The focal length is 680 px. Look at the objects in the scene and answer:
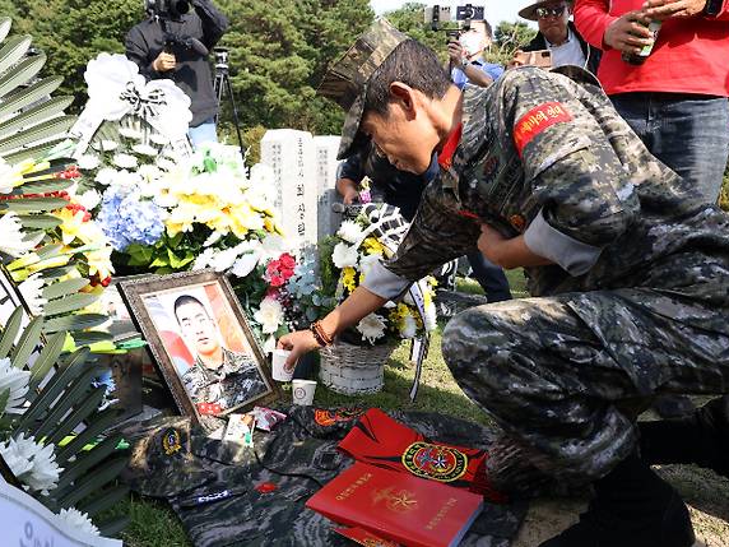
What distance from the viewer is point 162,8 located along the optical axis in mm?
5153

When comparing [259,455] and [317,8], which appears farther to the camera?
[317,8]

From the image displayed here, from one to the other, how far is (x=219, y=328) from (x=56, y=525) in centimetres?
193

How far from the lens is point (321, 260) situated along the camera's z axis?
3.63 m

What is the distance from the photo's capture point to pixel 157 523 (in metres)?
2.17

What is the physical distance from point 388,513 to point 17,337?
46.8 inches

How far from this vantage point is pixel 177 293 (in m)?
2.97

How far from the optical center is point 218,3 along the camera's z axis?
99.2ft

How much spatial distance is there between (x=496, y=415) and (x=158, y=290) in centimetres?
160

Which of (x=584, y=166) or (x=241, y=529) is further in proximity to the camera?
(x=241, y=529)

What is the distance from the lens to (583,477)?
1.95m

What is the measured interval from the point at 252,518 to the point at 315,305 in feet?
4.82

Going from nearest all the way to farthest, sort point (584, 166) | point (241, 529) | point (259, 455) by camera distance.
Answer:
1. point (584, 166)
2. point (241, 529)
3. point (259, 455)

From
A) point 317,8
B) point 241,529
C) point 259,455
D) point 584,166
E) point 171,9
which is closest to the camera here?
point 584,166

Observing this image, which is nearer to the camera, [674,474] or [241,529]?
[241,529]

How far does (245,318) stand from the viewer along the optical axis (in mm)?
3223

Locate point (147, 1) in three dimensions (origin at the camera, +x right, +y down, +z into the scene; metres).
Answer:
(-1.67, -2.08, 5.21)

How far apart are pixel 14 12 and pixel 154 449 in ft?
101

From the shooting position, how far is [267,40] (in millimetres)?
29291

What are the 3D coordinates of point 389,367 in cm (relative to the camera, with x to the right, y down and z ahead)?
(15, 55, 402)

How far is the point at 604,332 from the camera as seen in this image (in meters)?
1.87

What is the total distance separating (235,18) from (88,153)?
93.0 ft

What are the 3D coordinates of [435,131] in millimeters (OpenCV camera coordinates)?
(216, -432, 2096)
